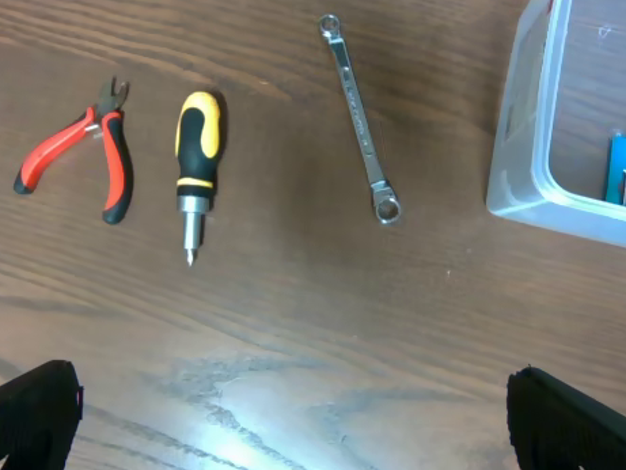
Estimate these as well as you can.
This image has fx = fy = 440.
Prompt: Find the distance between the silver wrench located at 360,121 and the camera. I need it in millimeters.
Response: Approximately 322 millimeters.

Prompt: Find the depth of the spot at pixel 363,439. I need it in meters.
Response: I'd say 0.297 meters.

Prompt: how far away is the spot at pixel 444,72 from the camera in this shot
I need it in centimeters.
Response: Roughly 33.5 centimeters from the viewpoint.

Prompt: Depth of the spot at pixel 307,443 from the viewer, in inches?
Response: 11.6 inches from the camera.

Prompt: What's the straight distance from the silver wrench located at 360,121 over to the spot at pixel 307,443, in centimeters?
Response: Around 22.7 centimeters, point to point.

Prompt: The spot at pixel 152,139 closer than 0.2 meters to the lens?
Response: No.

